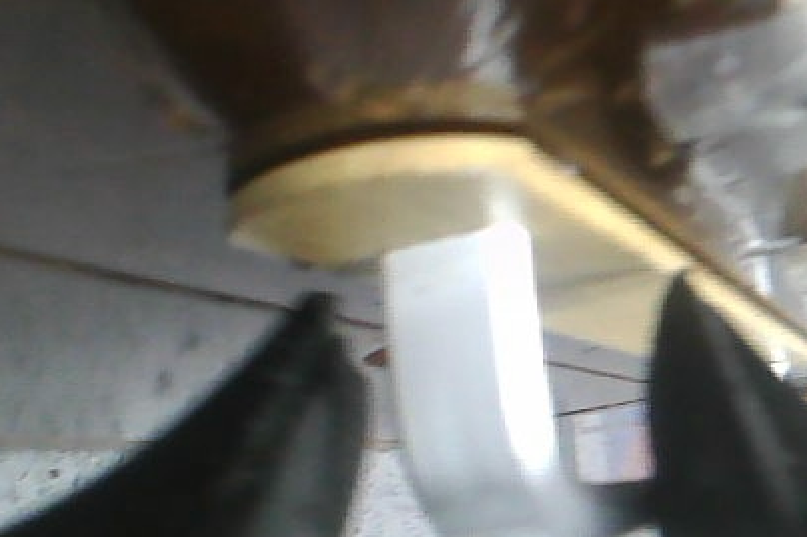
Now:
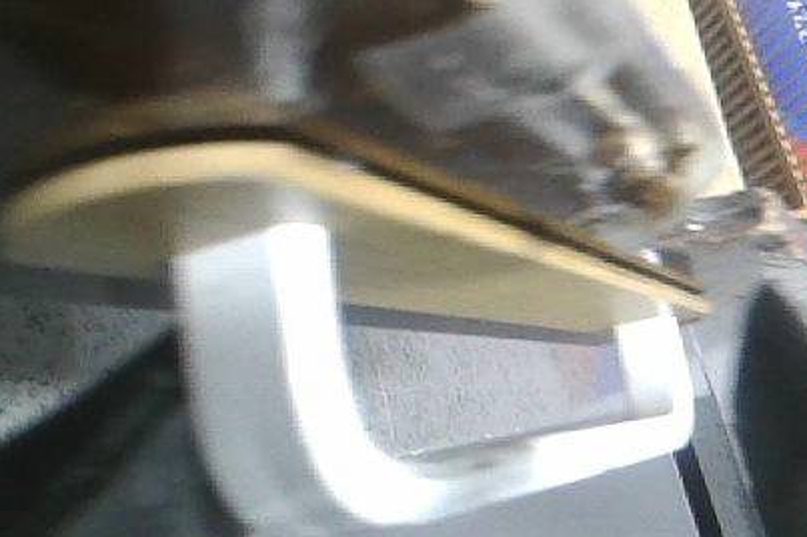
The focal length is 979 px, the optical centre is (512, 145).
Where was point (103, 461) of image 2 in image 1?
on the gripper
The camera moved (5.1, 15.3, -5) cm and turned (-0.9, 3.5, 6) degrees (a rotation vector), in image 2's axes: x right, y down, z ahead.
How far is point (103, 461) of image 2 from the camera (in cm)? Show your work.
Match in image 1: it moves with the camera, so can't triangulate
Depth: about 8.1 cm
